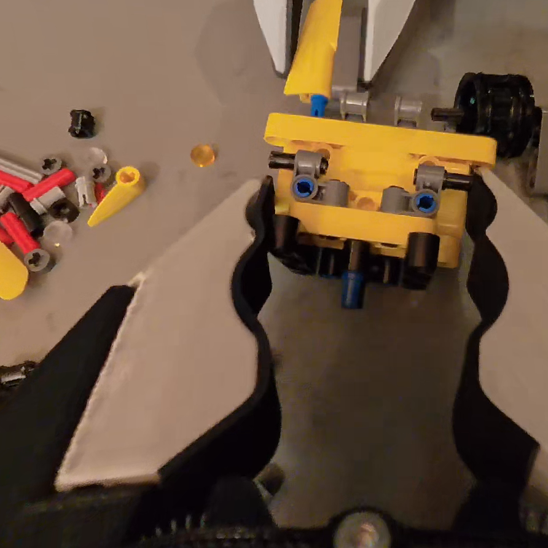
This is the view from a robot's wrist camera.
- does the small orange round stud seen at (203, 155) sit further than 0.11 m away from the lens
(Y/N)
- Y
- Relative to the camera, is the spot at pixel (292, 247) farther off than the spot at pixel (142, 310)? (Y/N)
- Y
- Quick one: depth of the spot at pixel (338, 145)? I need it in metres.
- ~0.142 m
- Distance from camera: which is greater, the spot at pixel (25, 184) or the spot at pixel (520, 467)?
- The spot at pixel (25, 184)
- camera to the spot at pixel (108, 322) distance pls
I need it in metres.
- ~0.092 m
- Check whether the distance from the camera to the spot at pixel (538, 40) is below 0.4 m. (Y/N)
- Y
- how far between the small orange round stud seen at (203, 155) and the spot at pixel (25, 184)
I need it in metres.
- ~0.057 m
